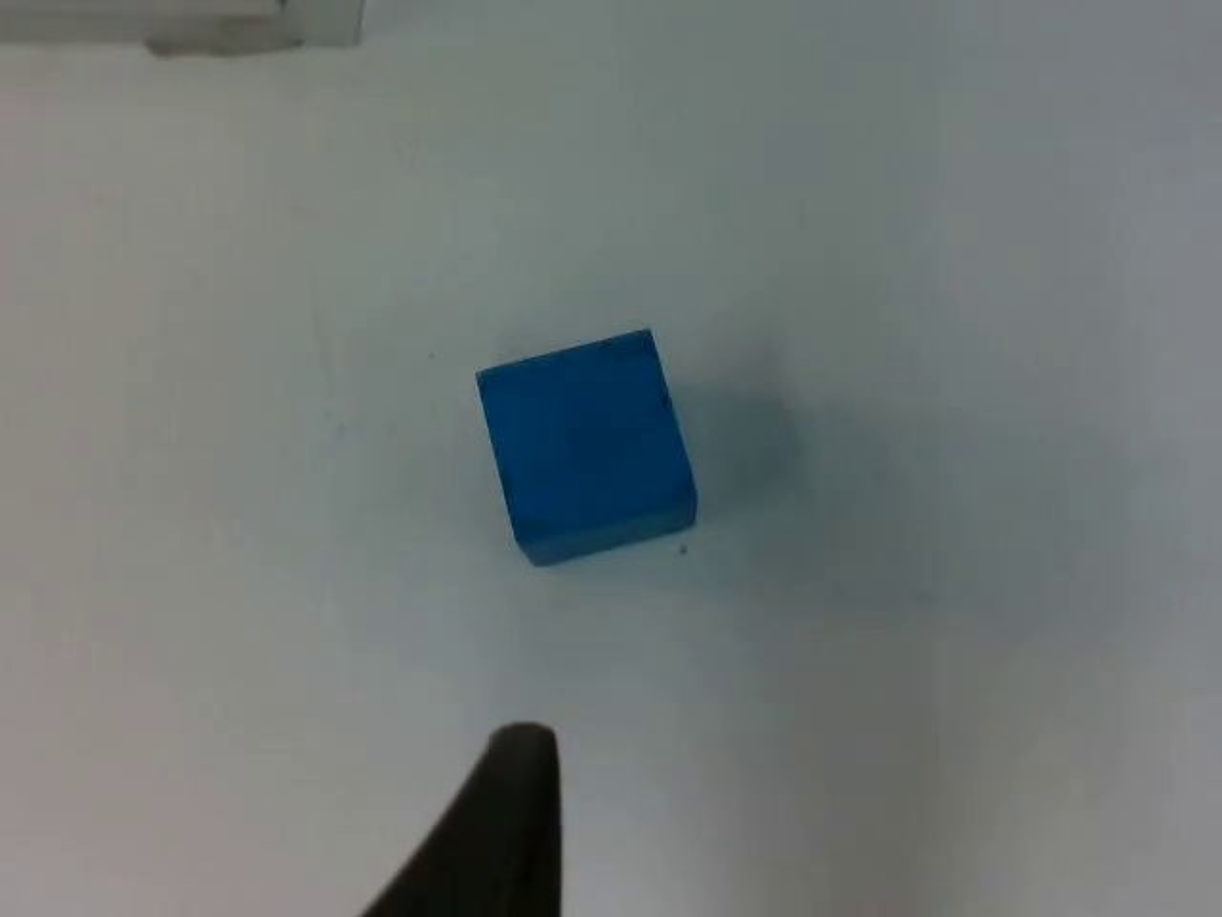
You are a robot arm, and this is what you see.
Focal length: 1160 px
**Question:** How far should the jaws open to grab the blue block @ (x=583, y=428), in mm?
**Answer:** 48 mm wide.

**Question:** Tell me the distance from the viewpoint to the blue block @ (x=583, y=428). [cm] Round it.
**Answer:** Close to 30 cm.

